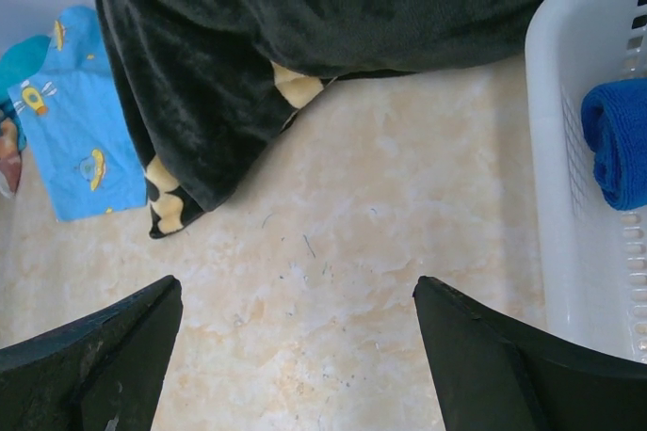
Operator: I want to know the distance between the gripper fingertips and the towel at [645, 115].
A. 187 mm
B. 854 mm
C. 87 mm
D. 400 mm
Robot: A. 187 mm
